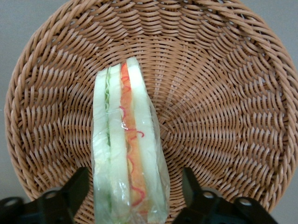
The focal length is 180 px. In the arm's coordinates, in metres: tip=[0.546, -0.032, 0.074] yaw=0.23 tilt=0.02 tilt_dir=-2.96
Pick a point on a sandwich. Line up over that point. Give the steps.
Sandwich: pixel (127, 153)
Going straight down, the gripper lands at: (136, 172)
Gap right in the picture ≈ -0.003 m
Gap up in the picture ≈ 0.030 m
Picture right, in the arm's axes = (cos(yaw), sin(yaw)) = (cos(0.23), sin(0.23)) = (0.974, 0.228)
Picture up, in the arm's axes = (-sin(yaw), cos(yaw)) = (-0.228, 0.974)
Move = gap right · picture right + gap up · picture up = -0.003 · (0.974, 0.228) + 0.030 · (-0.228, 0.974) = (-0.010, 0.029) m
Target = tip + move = (0.546, -0.032) + (-0.010, 0.029) = (0.536, -0.003) m
Distance to move = √((-0.010)² + 0.029²) = 0.031 m
Lined up before moving (within 0.02 m)? 0.031 ≥ 0.02, so no
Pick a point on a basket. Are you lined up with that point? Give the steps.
Basket: pixel (223, 107)
Going straight down, the gripper lands at: (136, 172)
Gap right in the picture ≈ 0.099 m
Gap up in the picture ≈ 0.051 m
Picture right, in the arm's axes = (cos(yaw), sin(yaw)) = (cos(0.23), sin(0.23)) = (0.974, 0.228)
Picture up, in the arm's axes = (-sin(yaw), cos(yaw)) = (-0.228, 0.974)
Move = gap right · picture right + gap up · picture up = 0.099 · (0.974, 0.228) + 0.051 · (-0.228, 0.974) = (0.085, 0.072) m
Target = tip + move = (0.546, -0.032) + (0.085, 0.072) = (0.631, 0.040) m
Distance to move = √(0.085² + 0.072²) = 0.111 m
Lined up (within 0.02 m)? 0.111 ≥ 0.02, so no
